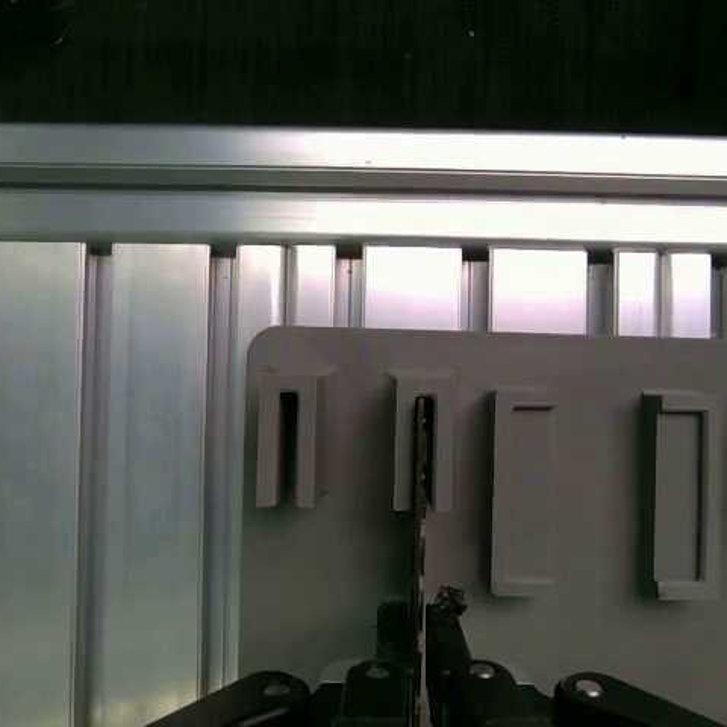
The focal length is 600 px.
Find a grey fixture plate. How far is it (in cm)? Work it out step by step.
Location: (630, 526)
Endpoints: (550, 687), (560, 337)
Span in the image = sqrt((560 - 550)^2 + (687 - 337)^2) = 350 px
Actual span ≈ 10.6 cm
Depth = focal length * actual span / span in the image = 600 * 10.6 / 350 = 18.2 cm
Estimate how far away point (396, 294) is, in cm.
18.7
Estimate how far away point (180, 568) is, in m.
0.18
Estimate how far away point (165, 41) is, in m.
0.99
